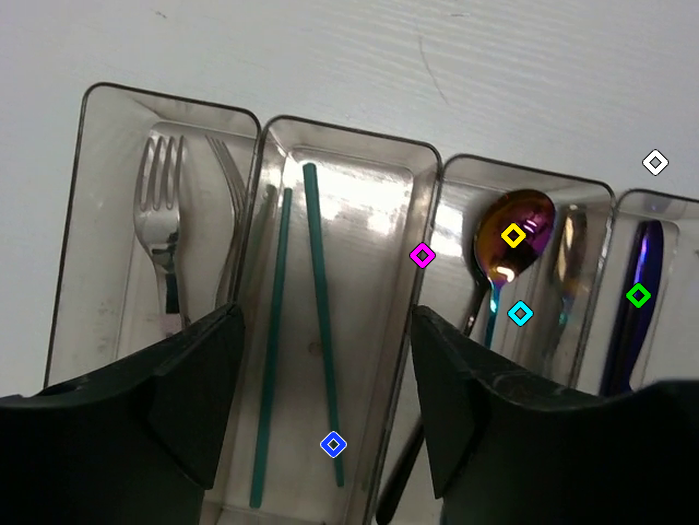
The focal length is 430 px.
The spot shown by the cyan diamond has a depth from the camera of 250 millimetres.
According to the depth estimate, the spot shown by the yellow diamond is 215 millimetres from the camera.
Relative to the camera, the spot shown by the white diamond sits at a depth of 241 millimetres.
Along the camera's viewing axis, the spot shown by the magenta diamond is 234 millimetres out.
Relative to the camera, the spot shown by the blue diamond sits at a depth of 257 millimetres.
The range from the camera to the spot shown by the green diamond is 245 millimetres.
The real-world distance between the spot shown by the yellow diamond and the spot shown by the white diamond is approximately 105 millimetres.
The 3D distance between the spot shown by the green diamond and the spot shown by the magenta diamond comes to 130 millimetres.
